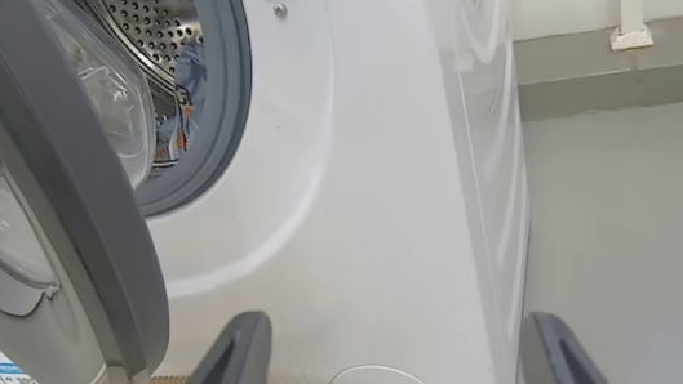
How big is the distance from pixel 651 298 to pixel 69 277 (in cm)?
62.6

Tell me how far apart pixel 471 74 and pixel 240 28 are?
16.5 cm

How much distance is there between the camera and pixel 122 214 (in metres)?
0.252

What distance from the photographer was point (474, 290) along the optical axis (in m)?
0.448

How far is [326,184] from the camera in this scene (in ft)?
1.431

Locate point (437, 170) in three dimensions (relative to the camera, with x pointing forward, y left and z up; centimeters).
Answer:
(40.5, -6.1, 1.3)

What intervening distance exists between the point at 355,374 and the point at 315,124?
0.759 feet

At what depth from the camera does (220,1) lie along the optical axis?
40.1cm

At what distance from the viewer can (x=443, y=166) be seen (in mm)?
402

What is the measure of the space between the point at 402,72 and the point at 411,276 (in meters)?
0.156

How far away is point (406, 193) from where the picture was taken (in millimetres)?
421

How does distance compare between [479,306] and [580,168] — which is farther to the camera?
[580,168]

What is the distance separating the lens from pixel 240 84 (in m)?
0.432

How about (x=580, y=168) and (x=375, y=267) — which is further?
(x=580, y=168)

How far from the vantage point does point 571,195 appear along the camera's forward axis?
2.956 feet

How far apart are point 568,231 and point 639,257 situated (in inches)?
4.14

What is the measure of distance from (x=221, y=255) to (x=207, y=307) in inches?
2.06

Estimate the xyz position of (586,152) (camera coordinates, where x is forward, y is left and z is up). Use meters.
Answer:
(0.998, -0.393, 0.062)

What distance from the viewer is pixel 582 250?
786 millimetres

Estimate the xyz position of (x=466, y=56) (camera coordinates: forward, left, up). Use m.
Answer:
(0.439, -0.087, 0.094)
